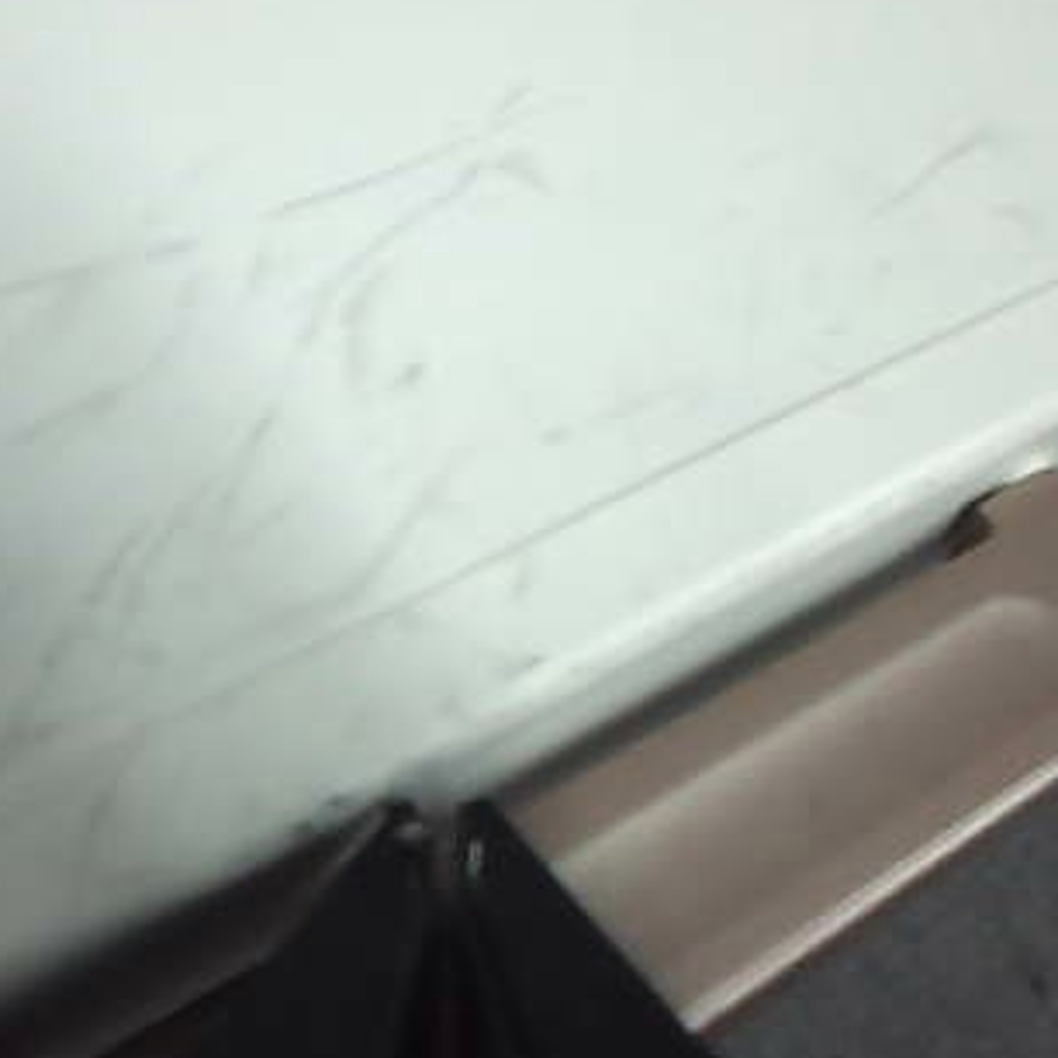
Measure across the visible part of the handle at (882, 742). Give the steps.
Actual span ≈ 2.4 cm
Opposite edges: (813, 638), (956, 853)
Span in pixels = √((956 − 813)² + (853 − 638)²) = 258 px
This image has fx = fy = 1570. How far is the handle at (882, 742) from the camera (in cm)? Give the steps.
Depth = focal length × actual span / span in pixels = 1570 × 2.4 / 258 = 14.6 cm
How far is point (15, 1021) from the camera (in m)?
0.113
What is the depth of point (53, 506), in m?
0.131
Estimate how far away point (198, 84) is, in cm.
16.1
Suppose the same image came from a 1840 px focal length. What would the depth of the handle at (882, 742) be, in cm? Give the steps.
Depth = focal length × actual span / span in pixels = 1840 × 2.4 / 258 = 17.1 cm
